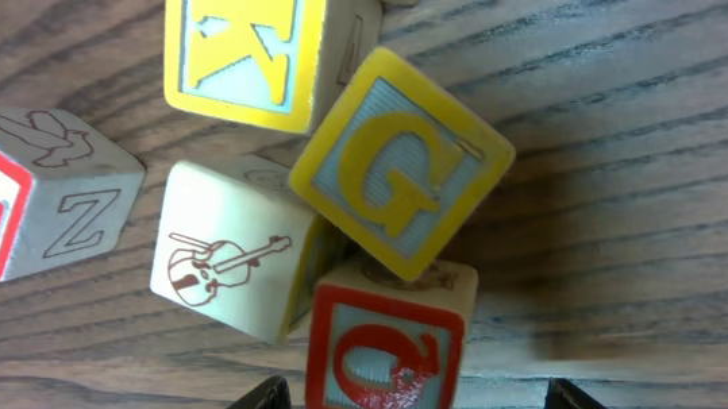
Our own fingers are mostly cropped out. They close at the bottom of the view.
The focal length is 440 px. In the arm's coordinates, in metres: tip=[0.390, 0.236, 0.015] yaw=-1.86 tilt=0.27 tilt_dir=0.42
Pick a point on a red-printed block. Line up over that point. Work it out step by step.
Red-printed block: at (389, 321)
Spot straight below the gripper: (413, 401)
Error right in the image ≈ -0.002 m
Error up in the image ≈ 0.022 m
Image right, in the arm's axes = (cos(yaw), sin(yaw)) = (cos(-1.86), sin(-1.86)) = (-0.285, -0.958)
Image up, in the arm's axes = (-sin(yaw), cos(yaw)) = (0.958, -0.285)
Move = error right * image right + error up * image up = -0.002 * (-0.285, -0.958) + 0.022 * (0.958, -0.285) = (0.022, -0.004) m
New position = tip + move = (0.390, 0.236) + (0.022, -0.004) = (0.412, 0.232) m
Length of the move = sqrt(0.022^2 + (-0.004)^2) = 0.022 m
Lined up before the move (within 0.02 m)? 0.022 >= 0.02, so no
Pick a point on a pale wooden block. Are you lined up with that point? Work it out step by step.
Pale wooden block: at (62, 176)
Spot straight below the gripper: (413, 401)
Error right in the image ≈ -0.080 m
Error up in the image ≈ 0.047 m
Image right, in the arm's axes = (cos(yaw), sin(yaw)) = (cos(-1.86), sin(-1.86)) = (-0.285, -0.958)
Image up, in the arm's axes = (-sin(yaw), cos(yaw)) = (0.958, -0.285)
Move = error right * image right + error up * image up = -0.080 * (-0.285, -0.958) + 0.047 * (0.958, -0.285) = (0.068, 0.063) m
New position = tip + move = (0.390, 0.236) + (0.068, 0.063) = (0.458, 0.299) m
Length of the move = sqrt(0.068^2 + 0.063^2) = 0.093 m
Lined up (within 0.02 m)? 0.093 >= 0.02, so no
